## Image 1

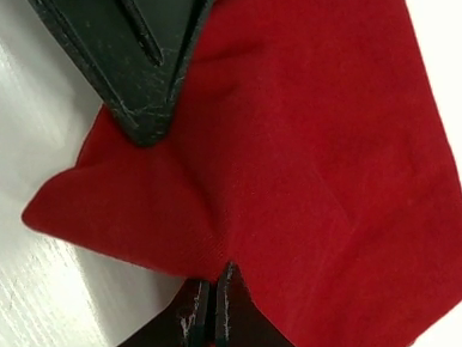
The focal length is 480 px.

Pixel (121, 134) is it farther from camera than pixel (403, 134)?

no

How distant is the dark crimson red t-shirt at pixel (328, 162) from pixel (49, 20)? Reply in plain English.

As the crow flies, pixel (49, 20) to the dark crimson red t-shirt at pixel (328, 162) is 14.5cm.

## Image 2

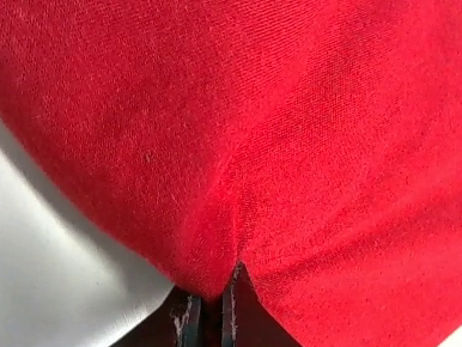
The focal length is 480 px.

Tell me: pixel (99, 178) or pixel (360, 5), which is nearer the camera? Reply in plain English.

Pixel (99, 178) and pixel (360, 5) differ in depth, and the closer of them is pixel (99, 178).

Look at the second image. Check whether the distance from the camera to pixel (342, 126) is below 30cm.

yes

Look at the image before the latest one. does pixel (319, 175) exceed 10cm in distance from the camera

yes

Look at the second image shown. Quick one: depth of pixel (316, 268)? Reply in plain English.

Pixel (316, 268) appears at a camera distance of 16.1cm.

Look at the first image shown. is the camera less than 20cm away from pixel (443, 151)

no

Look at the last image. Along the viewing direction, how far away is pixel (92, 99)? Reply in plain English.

In camera coordinates, pixel (92, 99) has a depth of 11.1cm.

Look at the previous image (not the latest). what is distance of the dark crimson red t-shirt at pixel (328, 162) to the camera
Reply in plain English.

The image puts the dark crimson red t-shirt at pixel (328, 162) at a depth of 23.7cm.

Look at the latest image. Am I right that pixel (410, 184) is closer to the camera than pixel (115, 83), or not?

no

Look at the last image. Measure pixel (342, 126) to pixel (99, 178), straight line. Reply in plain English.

Between pixel (342, 126) and pixel (99, 178), the distance is 8.1cm.

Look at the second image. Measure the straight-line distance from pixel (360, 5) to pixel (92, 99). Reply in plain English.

Measured in 3D, the distance from pixel (360, 5) to pixel (92, 99) is 9.3cm.

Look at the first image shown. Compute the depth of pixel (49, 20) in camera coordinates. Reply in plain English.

The distance from the camera to pixel (49, 20) is 14.1cm.

